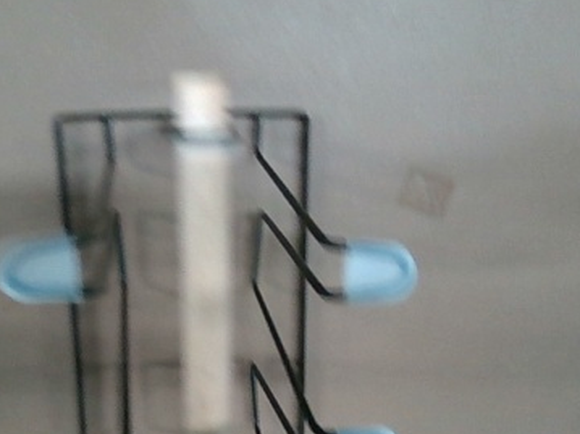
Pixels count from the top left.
Prompt: What's the distance to the surface at x=79, y=154 from the camera position?
Response: approximately 32.7 cm

Prompt: What's the distance to the surface at x=16, y=270 from the camera position?
Response: approximately 19.6 cm

Prompt: I want to know how far the surface at x=18, y=347 is from the camera.
Response: approximately 34.0 cm

Prompt: Quick one: depth of the surface at x=186, y=407?
Response: approximately 36.5 cm

Prompt: 22 cm — is the surface at x=256, y=16 closer than that to the camera?
Response: no

